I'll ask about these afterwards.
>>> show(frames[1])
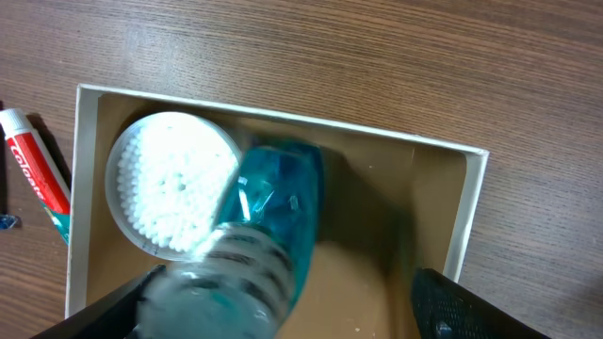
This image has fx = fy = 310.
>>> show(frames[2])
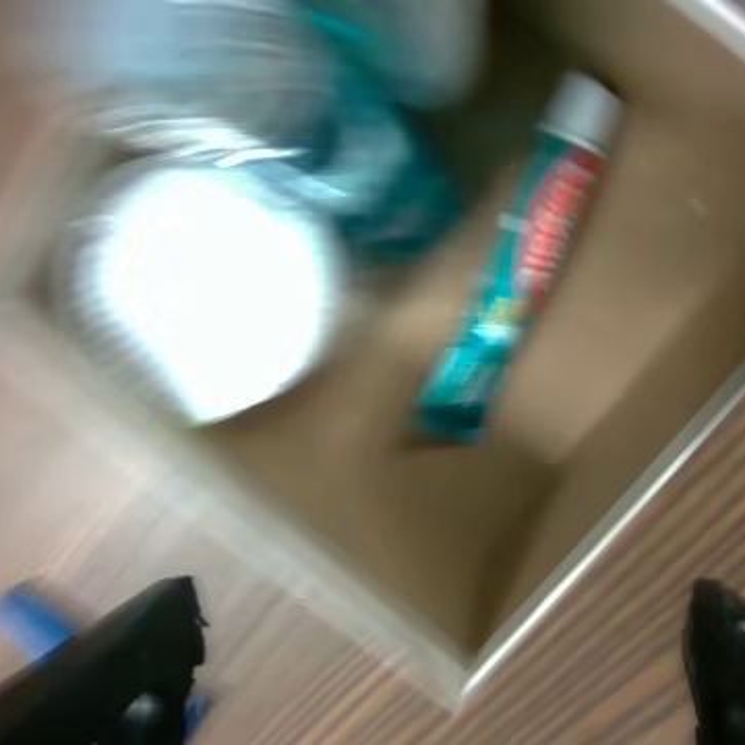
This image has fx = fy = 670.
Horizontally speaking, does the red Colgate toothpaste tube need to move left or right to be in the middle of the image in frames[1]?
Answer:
right
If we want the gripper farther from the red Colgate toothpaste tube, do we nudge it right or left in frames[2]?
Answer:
left
